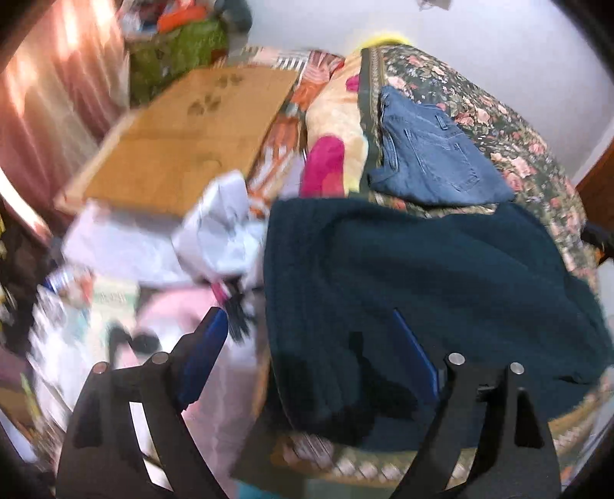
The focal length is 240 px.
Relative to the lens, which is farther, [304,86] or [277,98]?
[304,86]

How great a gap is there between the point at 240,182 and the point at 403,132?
0.917 ft

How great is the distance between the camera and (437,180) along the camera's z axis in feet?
0.98

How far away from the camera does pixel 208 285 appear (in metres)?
0.30

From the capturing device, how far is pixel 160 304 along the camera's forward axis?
0.913 feet

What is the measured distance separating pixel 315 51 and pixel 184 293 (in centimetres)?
87.7

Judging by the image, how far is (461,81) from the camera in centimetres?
46.8

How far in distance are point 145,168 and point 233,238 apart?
210 millimetres

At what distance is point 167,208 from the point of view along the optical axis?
0.28m

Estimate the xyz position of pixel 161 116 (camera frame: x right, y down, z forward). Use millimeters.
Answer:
(-311, -281, 370)

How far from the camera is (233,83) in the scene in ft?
1.45

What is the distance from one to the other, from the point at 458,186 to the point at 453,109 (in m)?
0.32

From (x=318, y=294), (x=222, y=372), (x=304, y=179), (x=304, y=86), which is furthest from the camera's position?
(x=304, y=86)

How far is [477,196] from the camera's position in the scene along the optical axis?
0.918 ft

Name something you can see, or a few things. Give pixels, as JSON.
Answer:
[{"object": "dark teal pants", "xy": [422, 269]}]

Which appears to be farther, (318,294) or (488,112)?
(488,112)

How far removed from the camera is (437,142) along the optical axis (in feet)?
1.16

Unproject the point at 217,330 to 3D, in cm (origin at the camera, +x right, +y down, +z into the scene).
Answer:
(-4.0, 3.6, 9.5)
